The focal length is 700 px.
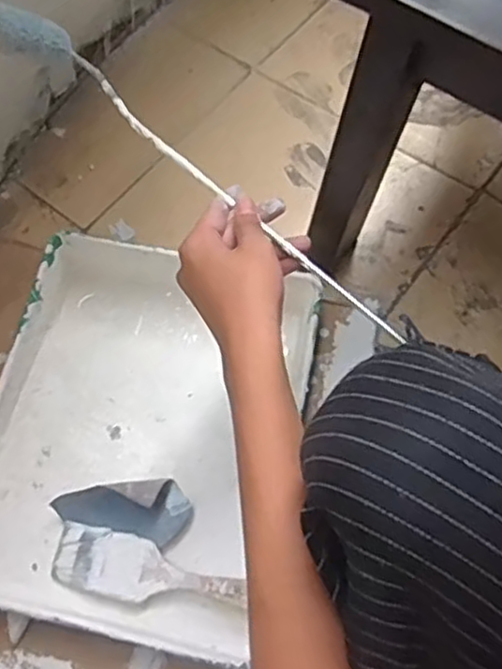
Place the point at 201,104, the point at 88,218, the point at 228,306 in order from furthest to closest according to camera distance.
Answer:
the point at 201,104 > the point at 88,218 > the point at 228,306

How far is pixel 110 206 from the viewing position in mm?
816

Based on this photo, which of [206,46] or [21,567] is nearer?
[21,567]

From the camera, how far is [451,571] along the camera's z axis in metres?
0.283

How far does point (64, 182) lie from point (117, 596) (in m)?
0.482

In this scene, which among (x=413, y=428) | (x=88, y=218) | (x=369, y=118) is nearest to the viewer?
(x=413, y=428)

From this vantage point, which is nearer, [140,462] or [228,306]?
[228,306]

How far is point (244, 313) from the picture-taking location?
43.0cm

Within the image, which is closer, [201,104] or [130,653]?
[130,653]

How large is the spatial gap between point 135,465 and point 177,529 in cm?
7.1

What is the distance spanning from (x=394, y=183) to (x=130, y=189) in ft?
1.047

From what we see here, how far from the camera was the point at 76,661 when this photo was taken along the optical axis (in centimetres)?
59.2

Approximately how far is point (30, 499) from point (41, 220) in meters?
0.337

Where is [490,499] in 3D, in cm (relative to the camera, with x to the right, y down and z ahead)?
(9.0, 6.2, 27.9)

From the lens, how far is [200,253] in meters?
0.454

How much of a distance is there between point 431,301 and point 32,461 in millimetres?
448

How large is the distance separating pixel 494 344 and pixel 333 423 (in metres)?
0.501

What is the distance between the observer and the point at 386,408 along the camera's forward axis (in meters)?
0.300

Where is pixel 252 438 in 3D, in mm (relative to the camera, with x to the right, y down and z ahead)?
(0, 58, 403)

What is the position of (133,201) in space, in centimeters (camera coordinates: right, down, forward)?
(-14.3, -16.0, 82.1)

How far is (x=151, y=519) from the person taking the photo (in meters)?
0.623

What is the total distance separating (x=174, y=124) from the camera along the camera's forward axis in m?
0.876

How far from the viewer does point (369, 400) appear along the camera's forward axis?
1.020 feet
